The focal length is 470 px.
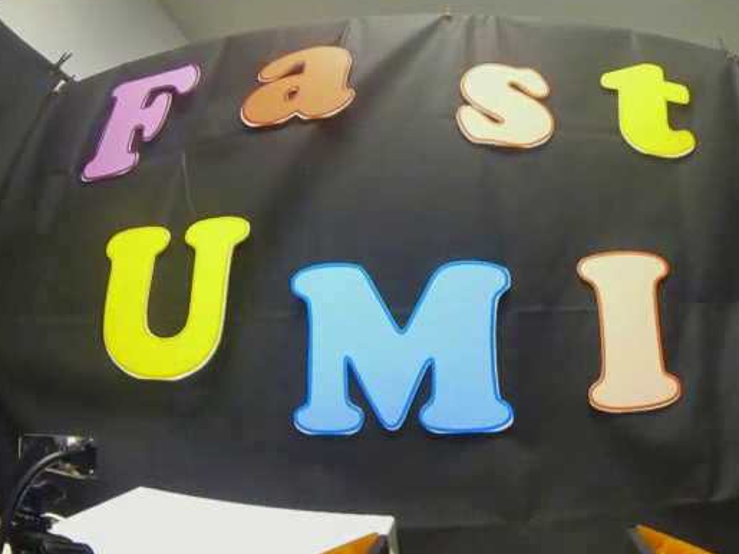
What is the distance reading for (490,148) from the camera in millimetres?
775

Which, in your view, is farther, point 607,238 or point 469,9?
point 469,9

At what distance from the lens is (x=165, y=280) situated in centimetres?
77.1

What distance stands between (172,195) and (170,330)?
11.08 inches

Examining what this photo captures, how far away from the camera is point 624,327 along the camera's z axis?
664mm

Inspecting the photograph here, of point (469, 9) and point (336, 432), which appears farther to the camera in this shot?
point (469, 9)

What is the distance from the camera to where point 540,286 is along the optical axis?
27.88 inches

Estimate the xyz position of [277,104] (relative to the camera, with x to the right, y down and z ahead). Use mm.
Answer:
(-198, -382, 833)

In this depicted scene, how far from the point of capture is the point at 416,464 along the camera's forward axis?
667mm

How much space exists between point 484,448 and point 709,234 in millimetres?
599

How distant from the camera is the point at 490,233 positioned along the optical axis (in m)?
0.742

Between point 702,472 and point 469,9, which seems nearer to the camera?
point 702,472

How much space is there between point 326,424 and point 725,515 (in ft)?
2.356

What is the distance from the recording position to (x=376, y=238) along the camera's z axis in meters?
0.763

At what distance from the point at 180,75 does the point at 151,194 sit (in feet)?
1.123

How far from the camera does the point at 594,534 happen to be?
0.568 m

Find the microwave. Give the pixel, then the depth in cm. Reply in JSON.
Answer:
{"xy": [208, 546], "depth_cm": 42.4}

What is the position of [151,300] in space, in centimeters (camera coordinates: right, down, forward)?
(-39.9, 3.1, 76.4)
